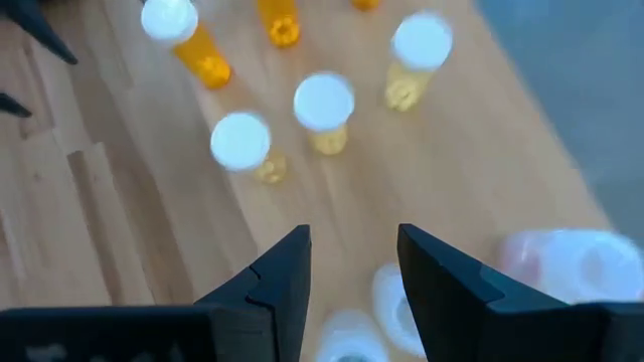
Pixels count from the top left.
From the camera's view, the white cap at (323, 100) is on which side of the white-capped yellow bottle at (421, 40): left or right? left
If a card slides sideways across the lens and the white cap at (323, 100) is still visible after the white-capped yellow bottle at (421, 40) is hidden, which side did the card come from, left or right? right
